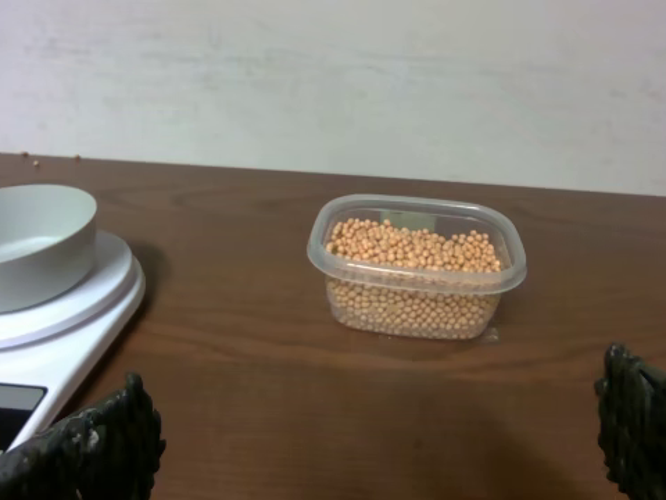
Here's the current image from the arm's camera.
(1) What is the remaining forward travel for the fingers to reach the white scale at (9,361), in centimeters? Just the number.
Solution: 15.4
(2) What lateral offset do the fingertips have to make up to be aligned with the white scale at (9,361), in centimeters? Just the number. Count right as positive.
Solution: -22.6
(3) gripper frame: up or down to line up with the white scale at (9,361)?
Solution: down
